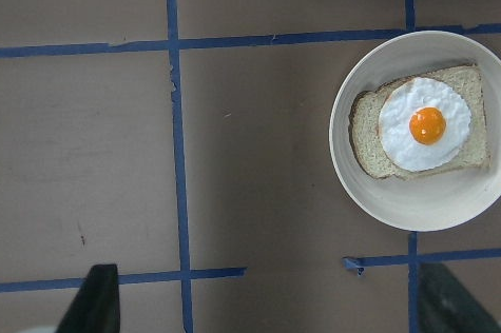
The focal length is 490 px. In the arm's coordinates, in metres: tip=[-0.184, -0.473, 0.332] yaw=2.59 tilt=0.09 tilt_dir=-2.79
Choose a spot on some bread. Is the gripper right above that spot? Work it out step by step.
Bread: at (465, 80)
Spot straight below the gripper: (222, 143)
Error right in the image ~ 0.241 m
Error up in the image ~ 0.059 m
Image right, in the arm's axes = (cos(yaw), sin(yaw)) = (cos(2.59), sin(2.59)) = (-0.852, 0.524)
Image up, in the arm's axes = (-sin(yaw), cos(yaw)) = (-0.524, -0.852)
Move = error right * image right + error up * image up = 0.241 * (-0.852, 0.524) + 0.059 * (-0.524, -0.852) = (-0.236, 0.076) m
Target = tip + move = (-0.184, -0.473) + (-0.236, 0.076) = (-0.420, -0.397) m
Length of the move = sqrt((-0.236)**2 + 0.076**2) = 0.248 m
Lined up (within 0.02 m)? 0.248 >= 0.02, so no
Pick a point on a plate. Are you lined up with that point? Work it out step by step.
Plate: at (439, 201)
Spot straight below the gripper: (222, 143)
Error right in the image ~ 0.221 m
Error up in the image ~ -0.066 m
Image right, in the arm's axes = (cos(yaw), sin(yaw)) = (cos(2.59), sin(2.59)) = (-0.852, 0.524)
Image up, in the arm's axes = (-sin(yaw), cos(yaw)) = (-0.524, -0.852)
Move = error right * image right + error up * image up = 0.221 * (-0.852, 0.524) + (-0.066) * (-0.524, -0.852) = (-0.154, 0.172) m
Target = tip + move = (-0.184, -0.473) + (-0.154, 0.172) = (-0.338, -0.301) m
Length of the move = sqrt((-0.154)**2 + 0.172**2) = 0.231 m
Lined up (within 0.02 m)? 0.231 >= 0.02, so no
